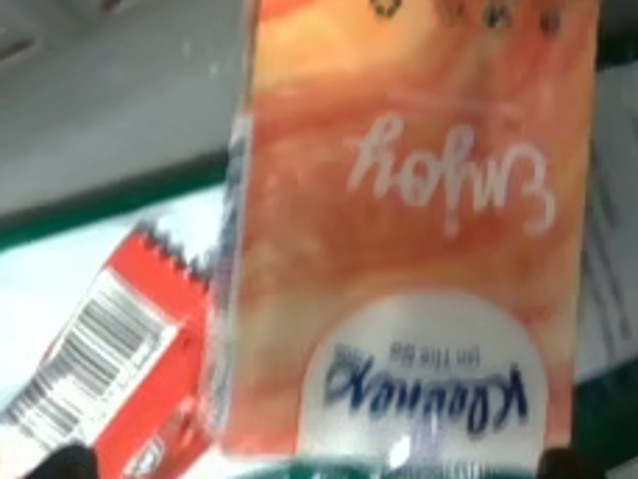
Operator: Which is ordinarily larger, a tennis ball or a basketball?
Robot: A basketball is ordinarily larger than a tennis ball.
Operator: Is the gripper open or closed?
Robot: The gripper is open.
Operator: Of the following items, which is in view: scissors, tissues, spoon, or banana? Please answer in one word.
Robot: Tissues
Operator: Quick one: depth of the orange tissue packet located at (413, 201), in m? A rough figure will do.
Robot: 0.13 meters
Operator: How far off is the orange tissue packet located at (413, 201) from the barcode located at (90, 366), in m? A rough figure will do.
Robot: 0.06 meters
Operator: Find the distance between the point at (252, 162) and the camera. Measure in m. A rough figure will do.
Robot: 0.12 meters
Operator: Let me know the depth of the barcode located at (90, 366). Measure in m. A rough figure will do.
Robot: 0.15 meters
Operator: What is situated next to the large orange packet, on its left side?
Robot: A red wrapper
